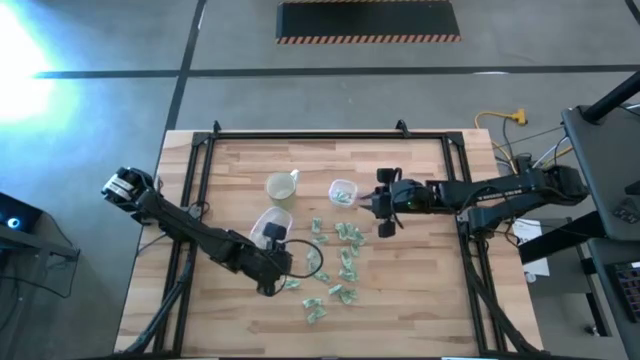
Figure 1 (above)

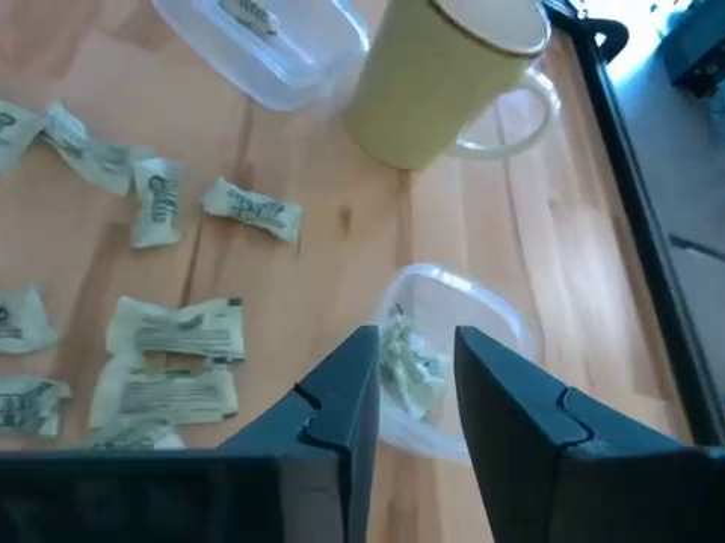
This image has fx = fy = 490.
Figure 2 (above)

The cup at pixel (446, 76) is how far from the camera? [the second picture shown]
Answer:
28.0 cm
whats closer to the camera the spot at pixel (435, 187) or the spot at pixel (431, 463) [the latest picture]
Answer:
the spot at pixel (431, 463)
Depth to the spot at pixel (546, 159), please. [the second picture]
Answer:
43.7 cm
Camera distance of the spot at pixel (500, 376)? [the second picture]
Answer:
8.2 cm
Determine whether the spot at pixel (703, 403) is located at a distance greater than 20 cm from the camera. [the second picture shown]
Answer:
yep
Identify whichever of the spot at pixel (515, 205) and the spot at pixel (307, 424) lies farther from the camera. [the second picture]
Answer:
the spot at pixel (515, 205)
